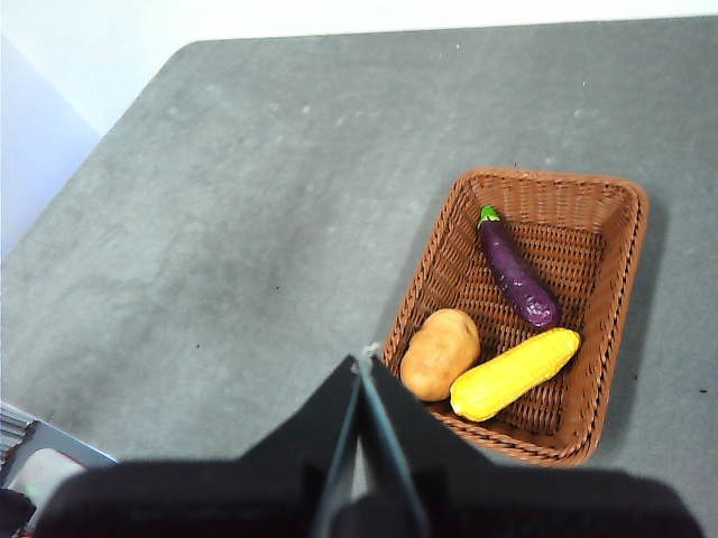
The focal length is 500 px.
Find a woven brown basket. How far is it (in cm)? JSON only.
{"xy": [577, 224], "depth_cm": 53.8}
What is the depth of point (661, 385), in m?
0.448
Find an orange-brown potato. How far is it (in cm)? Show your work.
Location: (444, 348)
Opposite edges: (414, 334), (462, 371)
Size in the image = √((462 − 414)² + (371 − 334)²) = 61 px
True size ≈ 5.4 cm
Depth = focal length × true size / size in the image = 500 × 5.4 / 61 = 44.3 cm
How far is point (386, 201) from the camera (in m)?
0.656
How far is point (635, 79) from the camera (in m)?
0.641
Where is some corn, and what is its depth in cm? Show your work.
Location: (485, 389)
Opposite edges: (455, 410), (572, 332)
Size in the image = √((572 − 455)² + (410 − 332)²) = 141 px
True size ≈ 12.8 cm
Depth = focal length × true size / size in the image = 500 × 12.8 / 141 = 45.4 cm
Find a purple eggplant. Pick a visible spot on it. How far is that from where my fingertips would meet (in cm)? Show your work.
Where the fingertips would meet: pixel (367, 364), depth ≈ 13.4 cm
Purple eggplant: pixel (534, 303), depth ≈ 46.3 cm
Ahead = object depth − fingertip depth = 46.3 − 13.4 = 32.9 cm
Right of the fingertips ≈ 15.2 cm
Down from the fingertips ≈ 0.7 cm
Total distance = √(ahead² + right² + down²) = √(32.9² + 15.2² + 0.7²) = 36.2 cm
